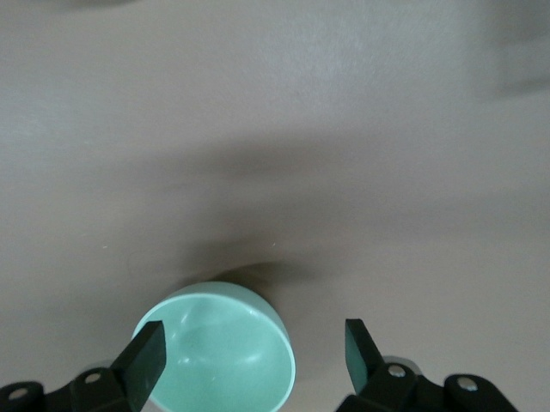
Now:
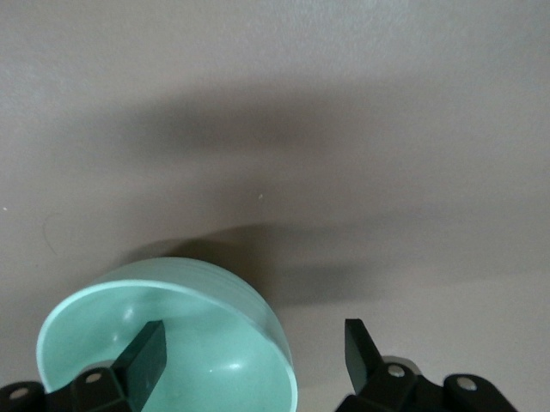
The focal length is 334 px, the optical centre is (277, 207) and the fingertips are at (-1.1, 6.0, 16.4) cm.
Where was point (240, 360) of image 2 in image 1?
[256, 353]
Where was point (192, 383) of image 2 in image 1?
[218, 374]
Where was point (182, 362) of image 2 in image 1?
[213, 359]
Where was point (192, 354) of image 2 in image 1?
[221, 352]
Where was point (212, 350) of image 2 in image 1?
[235, 349]
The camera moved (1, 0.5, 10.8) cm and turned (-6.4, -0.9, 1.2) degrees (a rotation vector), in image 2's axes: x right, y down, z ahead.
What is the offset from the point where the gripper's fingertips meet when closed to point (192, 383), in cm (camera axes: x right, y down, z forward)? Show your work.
Same point in image 1: (218, 374)
Lens distortion: small
With the camera's turn undone = (218, 374) rotated by (6.4, 0.9, -1.2) degrees = (229, 330)
Parallax in y = 330 - 383 = -53 px
Pixels from centre = 330 - 207 = 123 px
Depth = (focal length * move down - pixels from centre * move ahead) / parallax = (334 * 0.5 - 123 * 10.8) / (-53) = (167 - 1328.4) / (-53) = -1161.4 / (-53) = 21.9 cm
Right of the camera ~ -5.6 cm
Down from the camera ~ 11.7 cm
Offset = (right, down, depth) - fingertips = (-5.6, 11.7, 21.9) - (-1.1, 6.0, 16.4) = (-4.5, 5.7, 5.5) cm
Between the fingers? no
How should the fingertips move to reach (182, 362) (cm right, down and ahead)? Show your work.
Same point in image 1: (213, 359)
Lens distortion: small
With the camera's turn undone = (213, 359) rotated by (6.4, 0.9, -1.2) degrees = (224, 317)
Parallax in y = 317 - 362 = -45 px
Pixels from centre = 317 - 207 = 110 px
Depth = (focal length * move down - pixels from centre * move ahead) / parallax = (334 * 0.5 - 110 * 10.8) / (-45) = (167 - 1188) / (-45) = -1021 / (-45) = 22.7 cm
Right of the camera ~ -6.5 cm
Down from the camera ~ 10.7 cm
Offset = (right, down, depth) - fingertips = (-6.5, 10.7, 22.7) - (-1.1, 6.0, 16.4) = (-5.4, 4.7, 6.3) cm
Between the fingers? no
